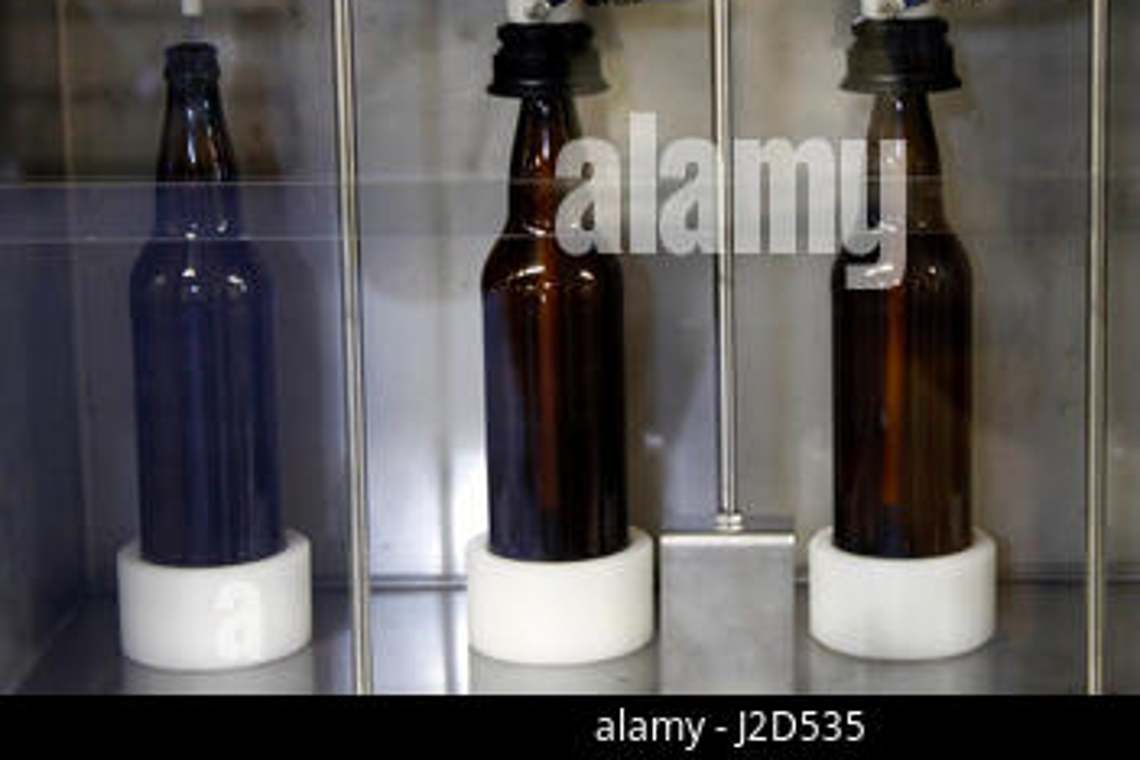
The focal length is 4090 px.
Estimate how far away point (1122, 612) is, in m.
2.028
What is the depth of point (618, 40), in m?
1.992
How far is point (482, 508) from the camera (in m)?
2.042
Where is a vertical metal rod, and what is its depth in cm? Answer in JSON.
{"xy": [1099, 287], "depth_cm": 200.0}
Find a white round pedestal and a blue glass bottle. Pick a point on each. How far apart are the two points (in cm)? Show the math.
White round pedestal: pixel (212, 612), depth ≈ 201.8 cm
Blue glass bottle: pixel (202, 349), depth ≈ 201.7 cm
Gap across the image ≈ 13.0 cm
Depth gap = 201.8 − 201.7 = 0.1 cm
Distance = √(gap across the image² + depth gap²) = √(13.0² + 0.1²) = 13.0 cm
